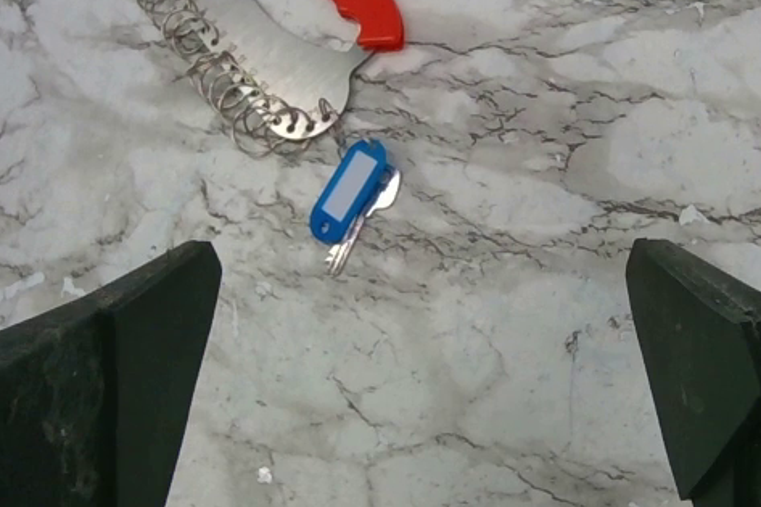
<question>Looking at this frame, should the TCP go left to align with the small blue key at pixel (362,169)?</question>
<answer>yes</answer>
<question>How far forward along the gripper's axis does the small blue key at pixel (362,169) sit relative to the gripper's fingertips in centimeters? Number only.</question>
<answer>10.8</answer>
